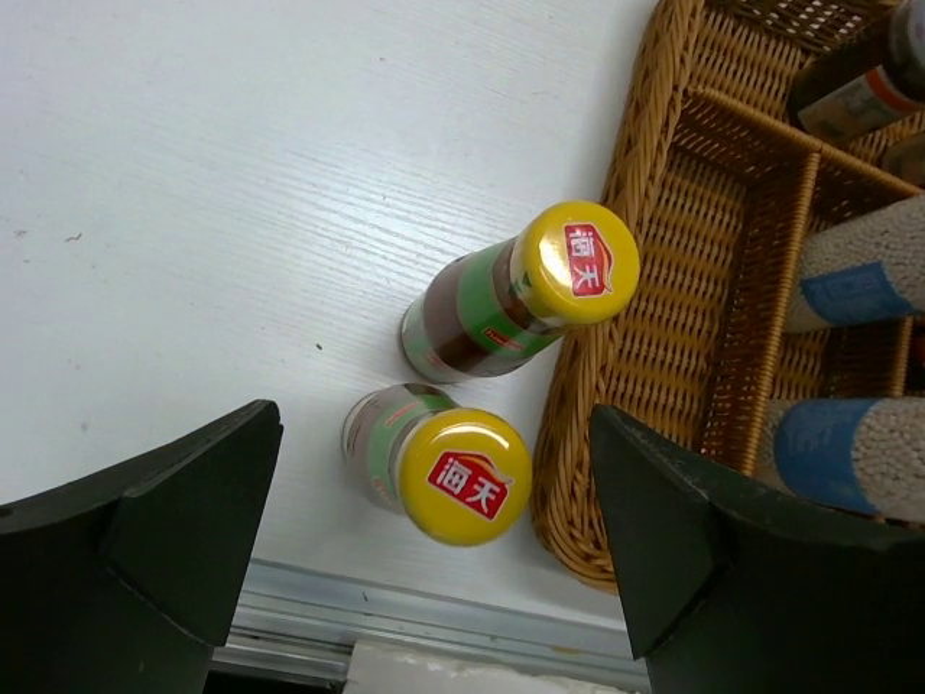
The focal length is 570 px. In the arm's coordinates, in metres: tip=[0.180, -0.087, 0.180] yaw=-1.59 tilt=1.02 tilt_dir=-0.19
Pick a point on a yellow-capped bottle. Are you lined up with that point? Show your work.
Yellow-capped bottle: at (502, 302)
Spot straight below the gripper: (431, 416)
Gap right in the picture ≈ 0.023 m
Gap up in the picture ≈ 0.033 m
Picture right, in the arm's axes = (cos(yaw), sin(yaw)) = (cos(-1.59), sin(-1.59)) = (-0.019, -1.000)
Picture up, in the arm's axes = (-sin(yaw), cos(yaw)) = (1.000, -0.019)
Move = gap right × picture right + gap up × picture up = 0.023 × (-0.019, -1.000) + 0.033 × (1.000, -0.019) = (0.033, -0.024) m
New position = tip + move = (0.180, -0.087) + (0.033, -0.024) = (0.213, -0.111) m
Distance to move = √(0.033² + (-0.024)²) = 0.041 m
Lined up (within 0.02 m)? 0.041 ≥ 0.02, so no
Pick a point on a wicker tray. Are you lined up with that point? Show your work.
Wicker tray: at (720, 188)
Spot straight below the gripper: (431, 416)
Gap right in the picture ≈ 0.230 m
Gap up in the picture ≈ 0.150 m
Picture right, in the arm's axes = (cos(yaw), sin(yaw)) = (cos(-1.59), sin(-1.59)) = (-0.019, -1.000)
Picture up, in the arm's axes = (-sin(yaw), cos(yaw)) = (1.000, -0.019)
Move = gap right × picture right + gap up × picture up = 0.230 × (-0.019, -1.000) + 0.150 × (1.000, -0.019) = (0.146, -0.233) m
New position = tip + move = (0.180, -0.087) + (0.146, -0.233) = (0.326, -0.320) m
Distance to move = √(0.146² + (-0.233)²) = 0.275 m
Lined up (within 0.02 m)? 0.275 ≥ 0.02, so no
